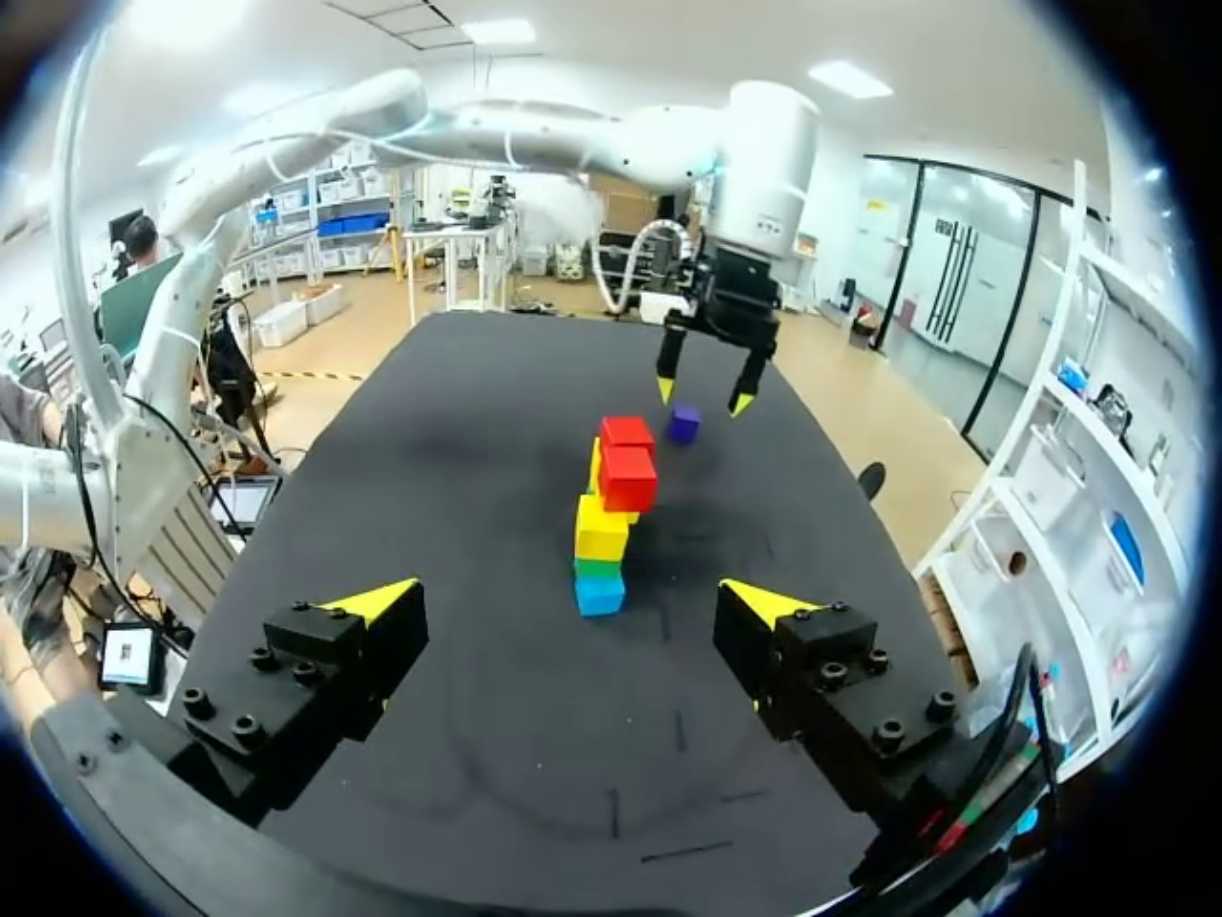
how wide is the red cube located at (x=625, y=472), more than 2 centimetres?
Yes
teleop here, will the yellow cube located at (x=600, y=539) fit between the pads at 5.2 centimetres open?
Yes
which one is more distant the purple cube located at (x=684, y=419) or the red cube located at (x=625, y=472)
purple cube
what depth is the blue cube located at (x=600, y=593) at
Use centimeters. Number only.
27.0
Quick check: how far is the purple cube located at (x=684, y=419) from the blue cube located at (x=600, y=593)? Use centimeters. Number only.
25.5
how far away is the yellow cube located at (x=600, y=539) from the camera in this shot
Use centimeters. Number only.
24.7
